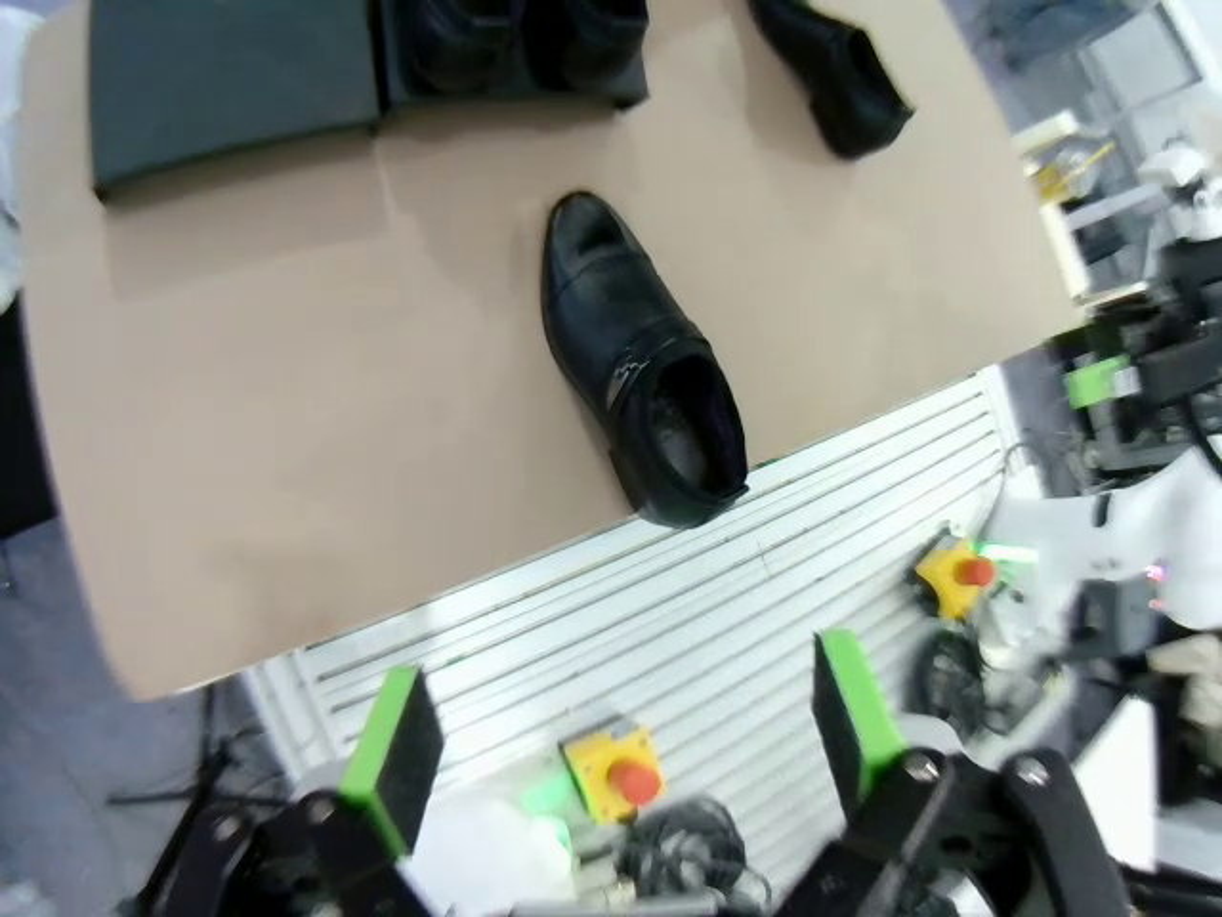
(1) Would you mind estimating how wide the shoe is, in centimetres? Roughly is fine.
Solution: 10 cm
